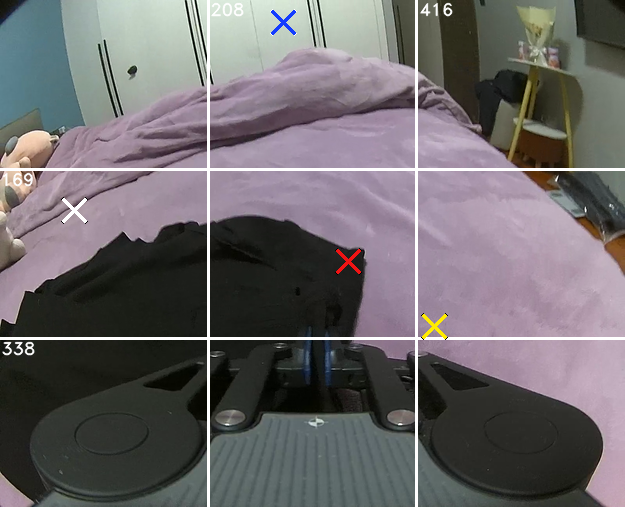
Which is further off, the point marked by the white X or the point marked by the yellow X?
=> The point marked by the white X
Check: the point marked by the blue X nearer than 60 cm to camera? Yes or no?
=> No
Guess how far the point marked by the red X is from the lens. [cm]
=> Roughly 22.2 cm
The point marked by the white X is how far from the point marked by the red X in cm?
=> Roughly 79.0 cm
